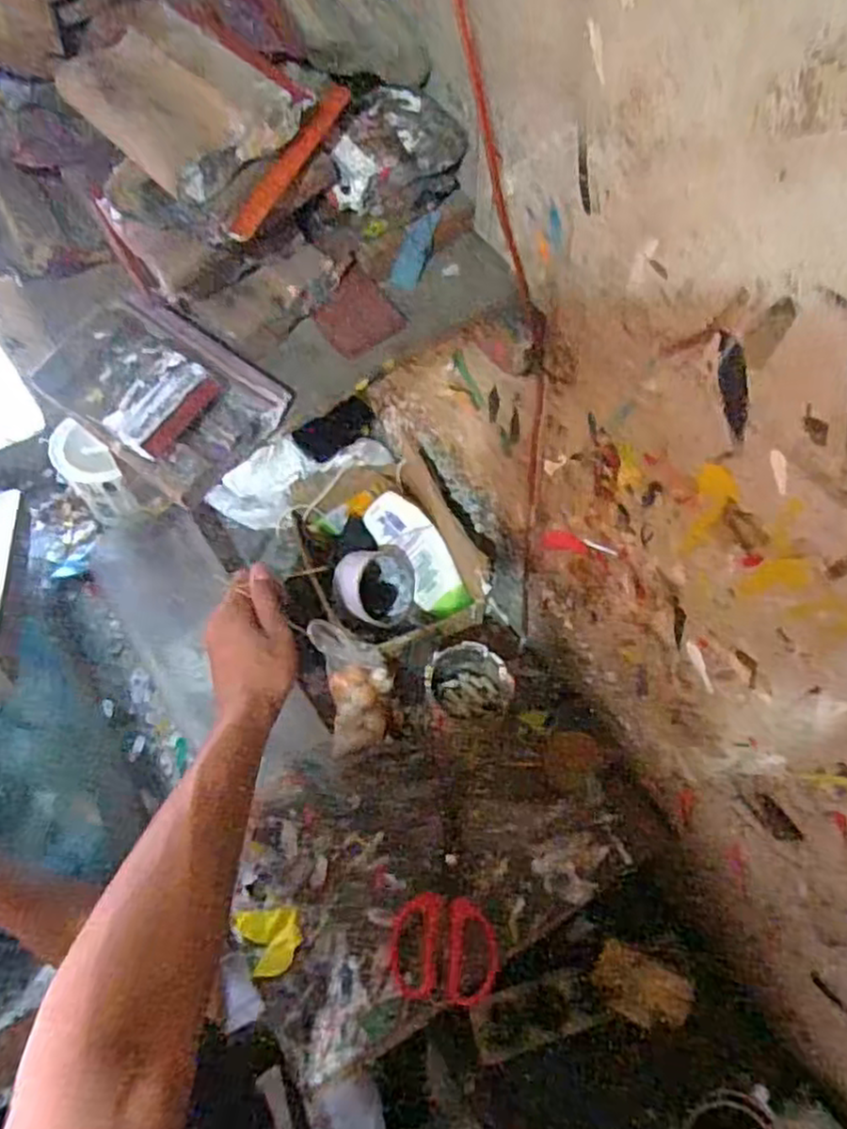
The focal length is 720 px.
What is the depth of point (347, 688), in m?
0.699
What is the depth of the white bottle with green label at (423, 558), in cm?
83.6
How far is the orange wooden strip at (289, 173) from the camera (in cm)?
43.1
